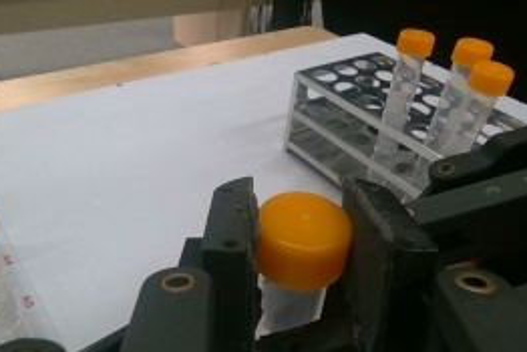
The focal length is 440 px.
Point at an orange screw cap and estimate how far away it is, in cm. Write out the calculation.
Position in the image: (491, 73)
Endpoints: (471, 70), (510, 86)
Size in pixels = √((510 - 471)² + (86 - 70)²) = 42 px
Actual size ≈ 2.1 cm
Distance from the camera = focal length · actual size / size in pixels = 440 · 2.1 / 42 = 22.0 cm
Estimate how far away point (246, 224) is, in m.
0.085
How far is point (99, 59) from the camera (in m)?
2.026
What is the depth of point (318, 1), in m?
1.553
